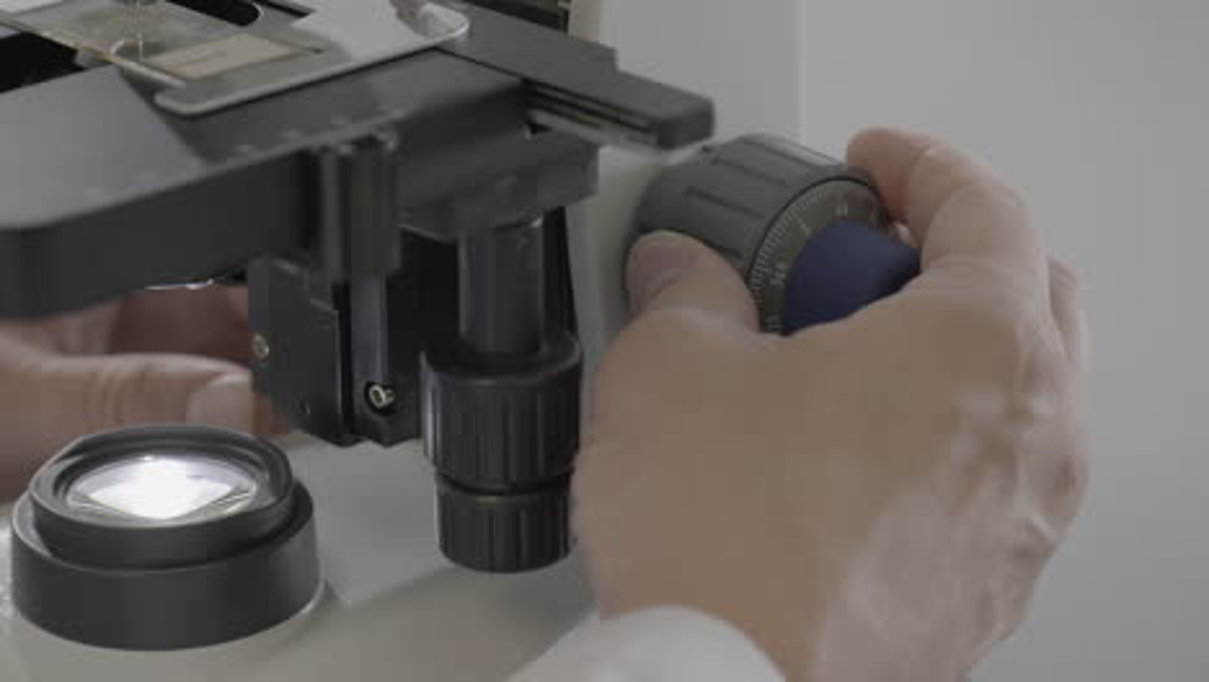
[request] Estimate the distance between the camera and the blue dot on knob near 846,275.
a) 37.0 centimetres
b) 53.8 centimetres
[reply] b
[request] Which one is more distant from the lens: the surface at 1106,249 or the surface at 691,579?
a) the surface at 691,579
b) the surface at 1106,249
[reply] b
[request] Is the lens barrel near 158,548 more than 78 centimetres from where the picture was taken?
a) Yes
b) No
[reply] b
